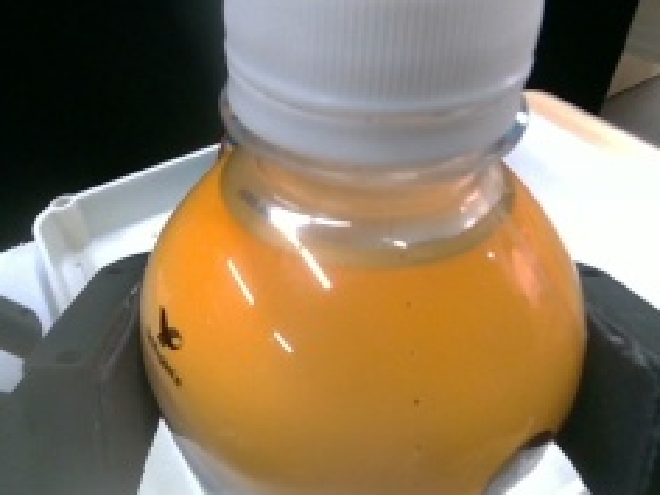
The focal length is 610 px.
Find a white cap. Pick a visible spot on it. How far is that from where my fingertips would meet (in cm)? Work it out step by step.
Where the fingertips would meet: pixel (337, 291), depth ≈ 11.2 cm
White cap: pixel (384, 6), depth ≈ 5.2 cm
Forward = object depth - fingertip depth = 5.2 - 11.2 = -6.0 cm
Right of the fingertips ≈ -0.1 cm
Down from the fingertips ≈ -2.8 cm
Total distance = √(forward² + right² + down²) = √((-6.0)² + (-0.1)² + (-2.8)²) = 6.6 cm
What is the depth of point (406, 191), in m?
0.063
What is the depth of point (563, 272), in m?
0.078
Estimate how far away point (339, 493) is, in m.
0.070
